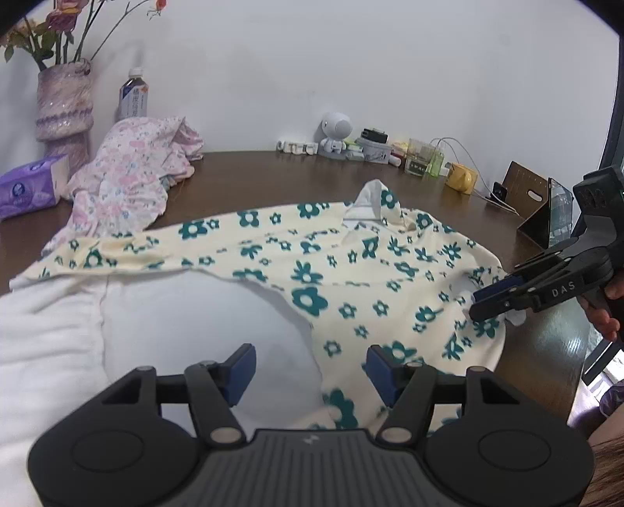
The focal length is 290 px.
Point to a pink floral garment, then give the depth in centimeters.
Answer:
[133,183], 32.4 centimeters

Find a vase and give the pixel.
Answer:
(64, 105)

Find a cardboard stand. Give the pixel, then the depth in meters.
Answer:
[530,203], 1.104 meters

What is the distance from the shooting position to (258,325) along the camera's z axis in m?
0.216

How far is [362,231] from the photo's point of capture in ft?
1.102

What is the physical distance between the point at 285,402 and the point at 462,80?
1.312 metres

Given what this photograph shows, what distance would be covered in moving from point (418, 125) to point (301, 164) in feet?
1.959

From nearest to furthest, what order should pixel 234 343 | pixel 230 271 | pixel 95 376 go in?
pixel 95 376, pixel 234 343, pixel 230 271

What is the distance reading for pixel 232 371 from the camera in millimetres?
105

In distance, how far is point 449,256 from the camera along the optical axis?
366 mm

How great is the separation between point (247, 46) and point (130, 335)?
26.97 inches

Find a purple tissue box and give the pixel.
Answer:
[29,189]

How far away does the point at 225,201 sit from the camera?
395 millimetres

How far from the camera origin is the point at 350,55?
0.641 m

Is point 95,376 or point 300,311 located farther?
point 300,311

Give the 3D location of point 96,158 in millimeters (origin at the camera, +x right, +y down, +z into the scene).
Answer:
(-329, -190, 321)

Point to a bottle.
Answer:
[135, 98]

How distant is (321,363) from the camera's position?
0.196 metres

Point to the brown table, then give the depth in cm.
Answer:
[250,172], 52.3 cm

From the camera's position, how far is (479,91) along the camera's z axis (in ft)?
3.084

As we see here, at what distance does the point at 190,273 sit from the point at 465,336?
255 mm

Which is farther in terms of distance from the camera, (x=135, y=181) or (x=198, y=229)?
(x=135, y=181)

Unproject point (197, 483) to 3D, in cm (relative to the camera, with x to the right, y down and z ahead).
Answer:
(-2.2, 3.9, 4.4)
